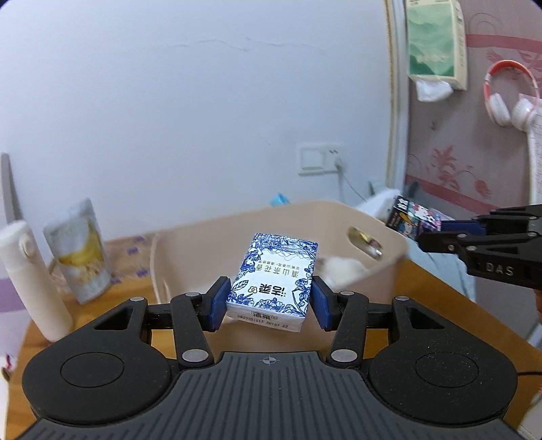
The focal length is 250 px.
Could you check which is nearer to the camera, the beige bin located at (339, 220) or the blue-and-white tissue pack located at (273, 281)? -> the blue-and-white tissue pack
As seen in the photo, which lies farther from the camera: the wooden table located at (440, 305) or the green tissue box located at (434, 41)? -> the green tissue box
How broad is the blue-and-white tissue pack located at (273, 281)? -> about 0.042 metres
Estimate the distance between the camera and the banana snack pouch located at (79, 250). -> about 0.331 metres
